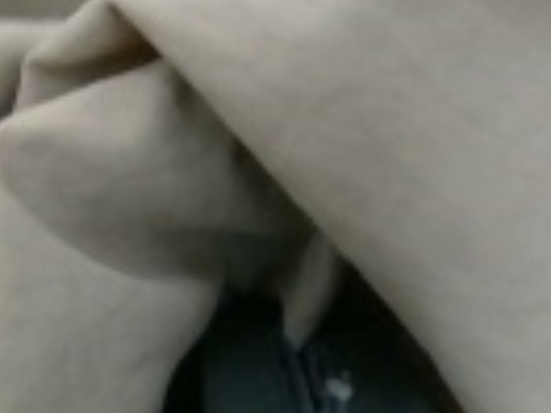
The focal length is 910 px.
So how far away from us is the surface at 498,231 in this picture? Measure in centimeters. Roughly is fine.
Roughly 9 centimeters.
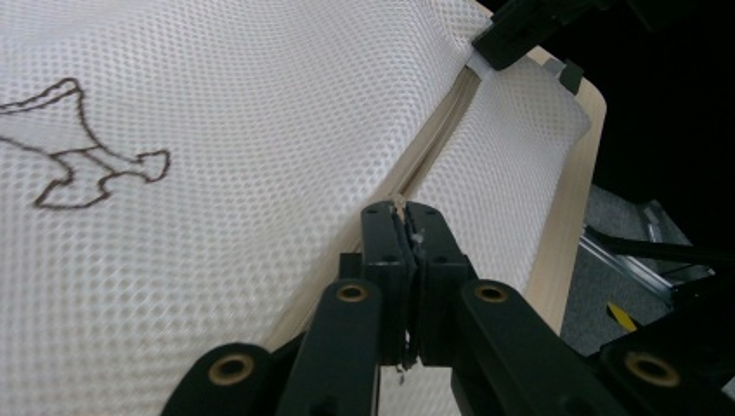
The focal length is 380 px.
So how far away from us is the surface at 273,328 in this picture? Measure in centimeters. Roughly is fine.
Roughly 12 centimeters.
